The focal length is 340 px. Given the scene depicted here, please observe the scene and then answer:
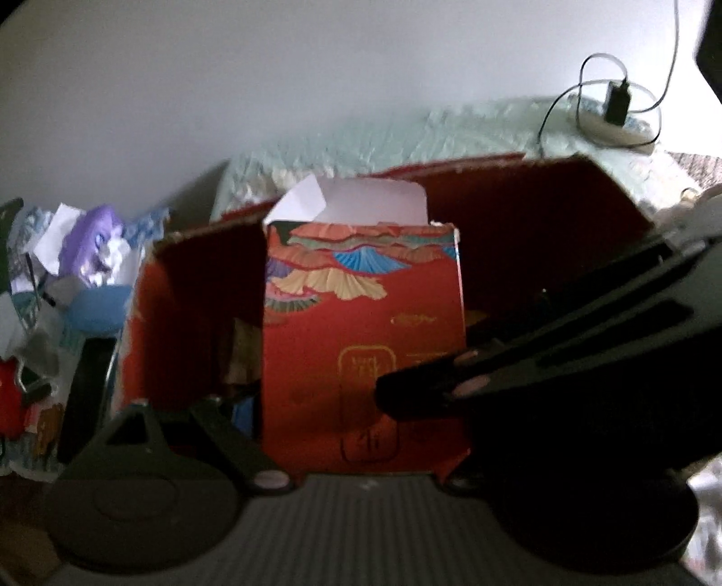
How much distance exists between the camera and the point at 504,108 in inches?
18.72

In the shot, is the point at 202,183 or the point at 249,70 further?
the point at 202,183

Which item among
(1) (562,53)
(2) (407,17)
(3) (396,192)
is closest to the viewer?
(3) (396,192)

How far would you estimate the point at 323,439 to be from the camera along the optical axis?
107 millimetres

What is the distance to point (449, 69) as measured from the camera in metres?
0.435

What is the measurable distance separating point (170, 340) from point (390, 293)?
0.135m

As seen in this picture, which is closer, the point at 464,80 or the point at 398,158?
the point at 398,158

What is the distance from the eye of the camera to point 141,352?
13.9 centimetres

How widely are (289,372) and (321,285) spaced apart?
1.32 inches

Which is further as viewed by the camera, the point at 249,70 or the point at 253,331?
the point at 249,70

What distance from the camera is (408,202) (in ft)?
0.534

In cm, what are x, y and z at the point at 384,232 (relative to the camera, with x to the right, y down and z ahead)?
(0.5, -2.6, 13.1)

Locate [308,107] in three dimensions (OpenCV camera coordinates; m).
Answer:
(-0.097, -0.296, 0.454)

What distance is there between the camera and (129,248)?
0.384 m

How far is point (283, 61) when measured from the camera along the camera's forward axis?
1.259 feet

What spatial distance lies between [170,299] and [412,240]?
0.489 ft

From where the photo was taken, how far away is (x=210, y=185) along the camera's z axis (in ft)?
1.700

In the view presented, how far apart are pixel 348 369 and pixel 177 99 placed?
51.0cm

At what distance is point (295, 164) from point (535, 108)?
0.425 m

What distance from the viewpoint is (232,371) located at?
0.204 meters

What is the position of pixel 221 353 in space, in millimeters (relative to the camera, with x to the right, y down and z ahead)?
(-105, 38, 218)

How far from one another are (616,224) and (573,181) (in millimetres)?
43

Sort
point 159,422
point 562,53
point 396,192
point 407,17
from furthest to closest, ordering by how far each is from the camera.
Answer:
point 562,53, point 407,17, point 396,192, point 159,422
